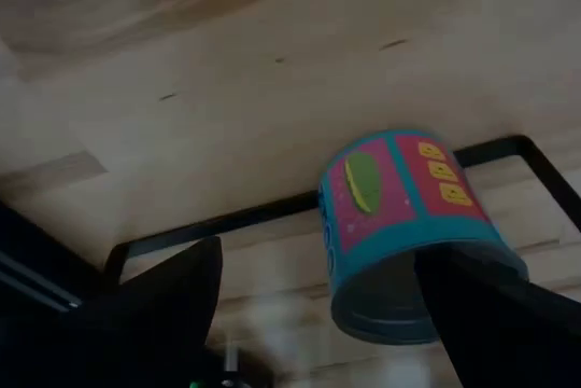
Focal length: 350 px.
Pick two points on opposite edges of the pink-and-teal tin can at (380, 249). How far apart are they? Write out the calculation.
True size ~ 5.6 cm
Opposite edges: (329, 284), (471, 190)
Size in the image = sqrt((471 - 329)**2 + (284 - 190)**2) = 170 px
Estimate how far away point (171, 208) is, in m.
0.160
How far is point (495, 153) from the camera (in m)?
0.143
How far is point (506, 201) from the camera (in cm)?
17.0
